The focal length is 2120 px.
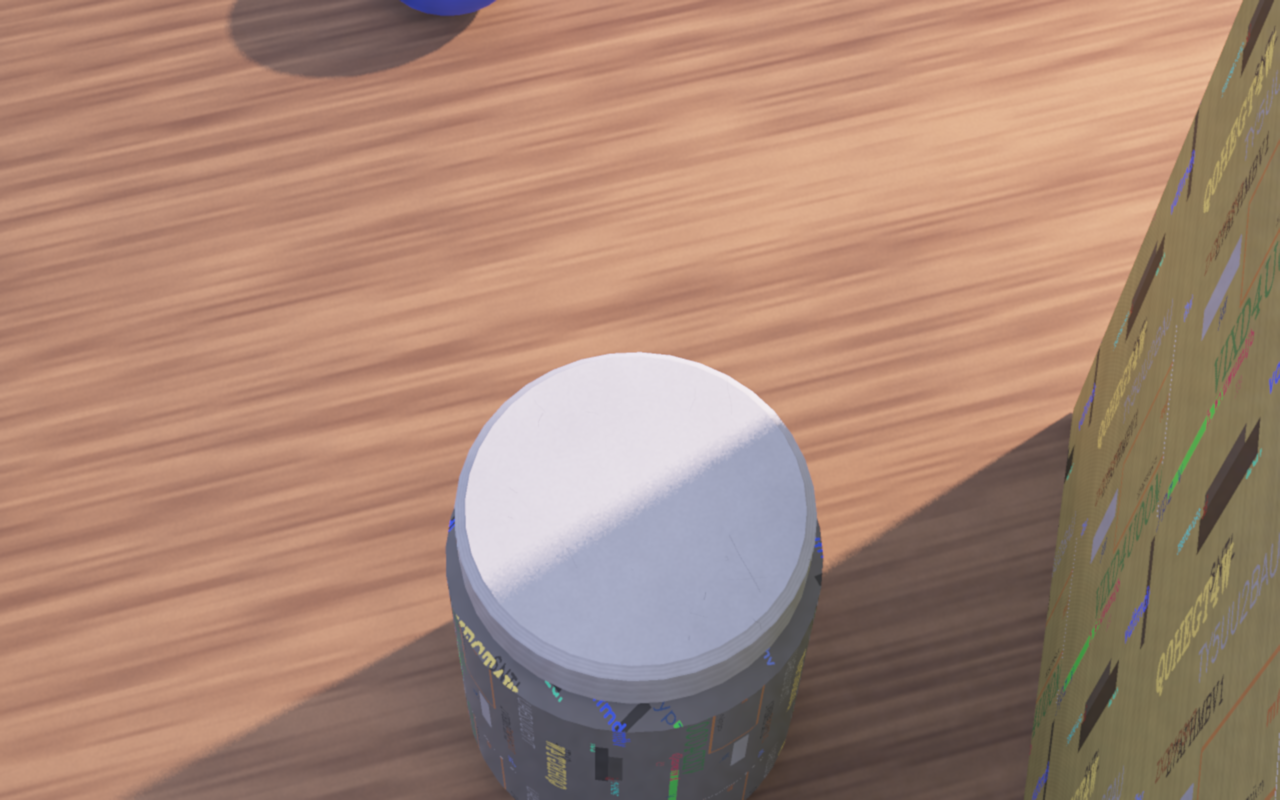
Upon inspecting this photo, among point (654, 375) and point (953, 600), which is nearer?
point (654, 375)

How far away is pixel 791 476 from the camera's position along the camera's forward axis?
37.6cm

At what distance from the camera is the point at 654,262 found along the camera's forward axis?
50.8 centimetres

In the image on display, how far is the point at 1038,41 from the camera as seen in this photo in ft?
1.78

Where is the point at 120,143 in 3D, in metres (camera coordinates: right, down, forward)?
(-0.128, -0.063, 0.522)

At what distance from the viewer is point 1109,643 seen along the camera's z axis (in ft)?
1.22

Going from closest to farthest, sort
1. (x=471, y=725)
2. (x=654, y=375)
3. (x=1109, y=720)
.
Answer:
(x=1109, y=720), (x=654, y=375), (x=471, y=725)

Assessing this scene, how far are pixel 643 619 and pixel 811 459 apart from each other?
0.13 m

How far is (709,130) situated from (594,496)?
0.578ft

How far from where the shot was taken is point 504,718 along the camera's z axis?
396 mm

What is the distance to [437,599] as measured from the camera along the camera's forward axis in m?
0.47

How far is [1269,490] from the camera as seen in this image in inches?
10.49

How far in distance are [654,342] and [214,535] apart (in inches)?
4.35

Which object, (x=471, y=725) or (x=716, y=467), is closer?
(x=716, y=467)

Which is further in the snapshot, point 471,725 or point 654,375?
point 471,725

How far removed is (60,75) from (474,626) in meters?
0.23

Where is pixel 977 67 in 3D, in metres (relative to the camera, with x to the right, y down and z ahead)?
(0.085, -0.084, 0.537)

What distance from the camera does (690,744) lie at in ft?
1.26

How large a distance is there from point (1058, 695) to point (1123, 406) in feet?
0.20

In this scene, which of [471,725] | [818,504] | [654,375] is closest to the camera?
[654,375]

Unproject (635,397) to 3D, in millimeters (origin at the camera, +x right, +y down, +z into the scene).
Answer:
(-1, 0, 383)

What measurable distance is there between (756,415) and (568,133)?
16.4cm

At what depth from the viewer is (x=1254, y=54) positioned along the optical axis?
0.34m
